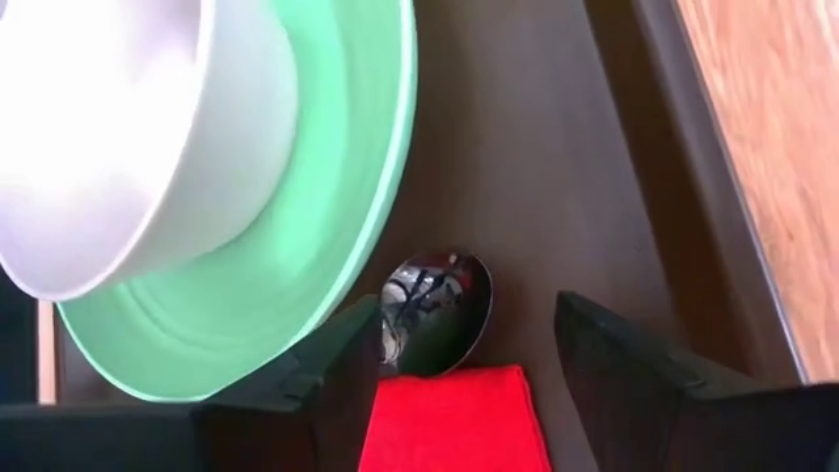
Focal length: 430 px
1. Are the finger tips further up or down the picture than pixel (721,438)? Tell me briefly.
The finger tips are further up in the picture.
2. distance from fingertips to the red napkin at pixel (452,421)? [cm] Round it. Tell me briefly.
About 6 centimeters straight-line.
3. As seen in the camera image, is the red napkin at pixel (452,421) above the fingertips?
No.
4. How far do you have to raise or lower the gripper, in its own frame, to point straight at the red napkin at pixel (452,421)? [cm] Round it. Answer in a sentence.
You'd move 6 centimeters down.
